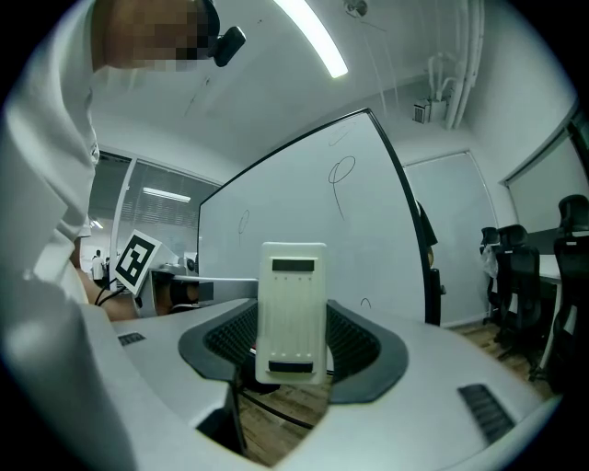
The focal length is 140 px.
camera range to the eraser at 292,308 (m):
0.092
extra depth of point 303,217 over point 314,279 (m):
0.377
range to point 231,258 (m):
0.659
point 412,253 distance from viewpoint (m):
0.293
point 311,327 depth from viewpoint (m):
0.088
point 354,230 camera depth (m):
0.380
